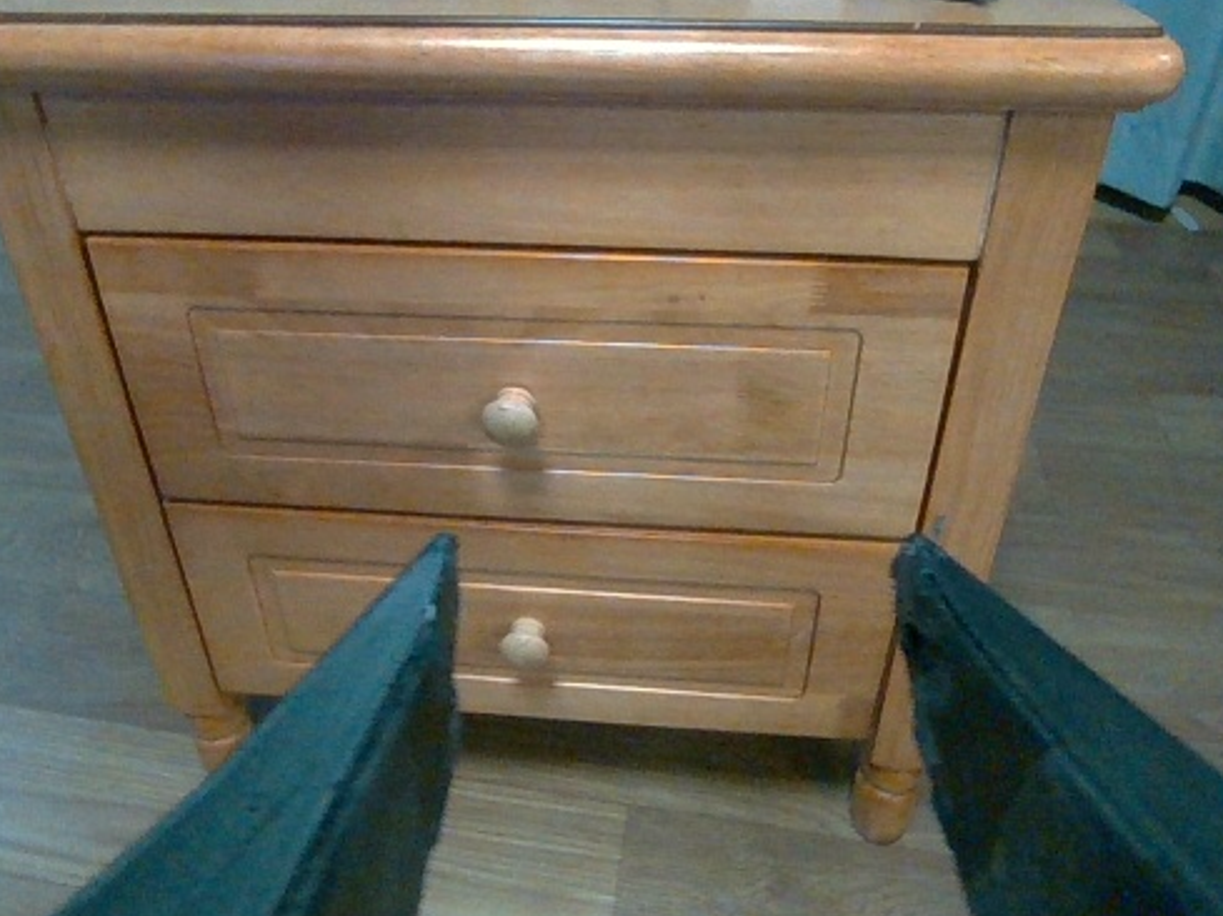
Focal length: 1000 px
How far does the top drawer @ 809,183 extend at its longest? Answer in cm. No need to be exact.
Roughly 37 centimetres.
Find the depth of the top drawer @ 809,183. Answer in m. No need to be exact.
Roughly 0.37 metres.
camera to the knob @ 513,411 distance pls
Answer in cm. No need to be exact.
Roughly 42 centimetres.
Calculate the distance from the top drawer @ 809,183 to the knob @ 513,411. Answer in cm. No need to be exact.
Roughly 15 centimetres.
